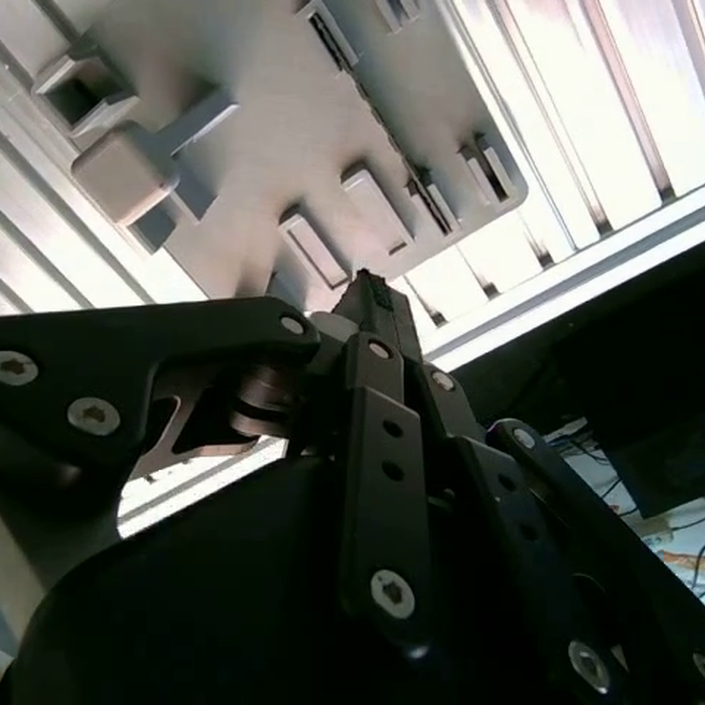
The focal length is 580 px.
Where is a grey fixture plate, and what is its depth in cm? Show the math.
Pixel: (303, 131)
Edges: (187, 167), (466, 70)
Span in the image = √((466 - 187)² + (167 - 70)²) = 295 px
Actual span ≈ 16.8 cm
Distance = focal length · actual span / span in the image = 580 · 16.8 / 295 = 33.0 cm
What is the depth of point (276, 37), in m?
0.308
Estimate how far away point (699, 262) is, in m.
1.207
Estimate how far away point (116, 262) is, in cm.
38.7
